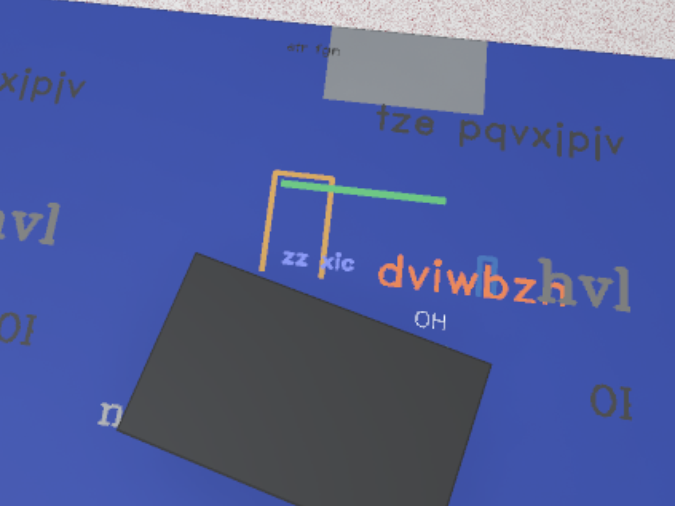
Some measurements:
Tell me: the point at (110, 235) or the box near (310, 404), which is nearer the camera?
box near (310, 404)
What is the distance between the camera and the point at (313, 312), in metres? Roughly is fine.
0.23
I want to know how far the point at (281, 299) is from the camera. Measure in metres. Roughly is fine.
0.23
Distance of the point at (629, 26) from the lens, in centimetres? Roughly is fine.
139
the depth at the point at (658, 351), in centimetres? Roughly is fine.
30
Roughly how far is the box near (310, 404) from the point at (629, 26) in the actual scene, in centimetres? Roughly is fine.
138
